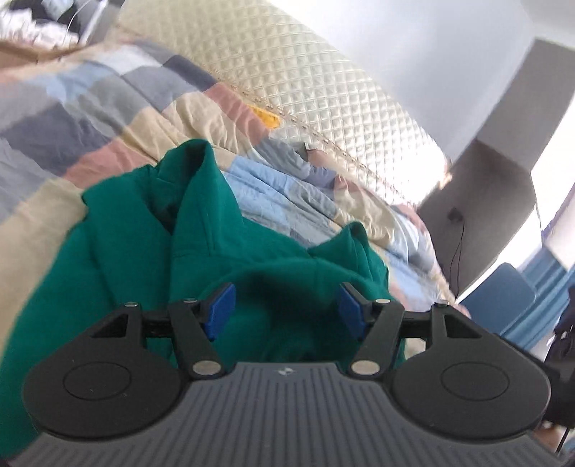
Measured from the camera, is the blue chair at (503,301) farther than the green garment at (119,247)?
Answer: yes
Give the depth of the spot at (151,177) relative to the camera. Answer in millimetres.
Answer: 311 mm
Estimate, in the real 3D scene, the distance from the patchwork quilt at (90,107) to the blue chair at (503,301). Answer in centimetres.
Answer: 198.9 cm
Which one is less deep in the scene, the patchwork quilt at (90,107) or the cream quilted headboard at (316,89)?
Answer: the patchwork quilt
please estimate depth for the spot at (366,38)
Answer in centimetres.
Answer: 99.8 cm
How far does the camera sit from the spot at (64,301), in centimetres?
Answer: 16.2 cm
